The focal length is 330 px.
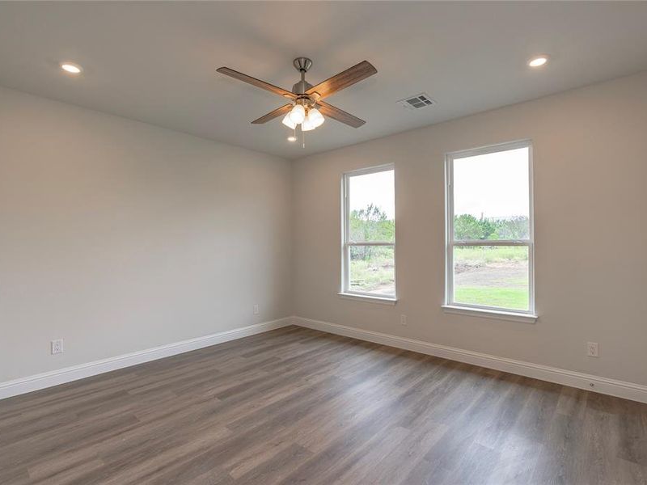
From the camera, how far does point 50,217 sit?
3.27m

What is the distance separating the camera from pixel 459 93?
10.2ft

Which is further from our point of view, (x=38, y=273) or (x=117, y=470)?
(x=38, y=273)

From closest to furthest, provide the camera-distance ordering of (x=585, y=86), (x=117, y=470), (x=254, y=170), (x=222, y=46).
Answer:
1. (x=117, y=470)
2. (x=222, y=46)
3. (x=585, y=86)
4. (x=254, y=170)

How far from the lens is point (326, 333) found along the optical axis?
16.4 ft

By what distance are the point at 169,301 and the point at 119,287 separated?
0.59 meters

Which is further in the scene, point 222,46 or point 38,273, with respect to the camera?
point 38,273

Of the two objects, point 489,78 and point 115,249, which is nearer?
point 489,78

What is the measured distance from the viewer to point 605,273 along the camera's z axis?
2.85 metres

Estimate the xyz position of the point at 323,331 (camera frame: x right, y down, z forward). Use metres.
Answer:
(0.00, 1.38, 5.09)

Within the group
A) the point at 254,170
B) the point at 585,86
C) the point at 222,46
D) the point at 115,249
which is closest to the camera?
the point at 222,46

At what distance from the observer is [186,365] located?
3737 mm

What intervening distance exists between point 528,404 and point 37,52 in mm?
4697

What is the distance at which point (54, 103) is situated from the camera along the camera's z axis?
331cm

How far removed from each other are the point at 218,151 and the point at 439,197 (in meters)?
3.02

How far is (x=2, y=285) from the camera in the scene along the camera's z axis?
9.91 ft

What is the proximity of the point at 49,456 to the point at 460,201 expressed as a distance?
4.20 metres

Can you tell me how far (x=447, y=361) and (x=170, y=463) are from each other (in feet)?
9.38

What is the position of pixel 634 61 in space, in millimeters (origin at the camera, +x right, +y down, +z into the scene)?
(2454, -1424, 2517)

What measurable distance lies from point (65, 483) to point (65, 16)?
2.80 m

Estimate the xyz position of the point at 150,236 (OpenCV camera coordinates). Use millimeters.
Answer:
(-2050, -72, 3964)

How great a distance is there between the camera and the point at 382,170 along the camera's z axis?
457 cm

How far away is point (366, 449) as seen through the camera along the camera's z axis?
2.14 meters
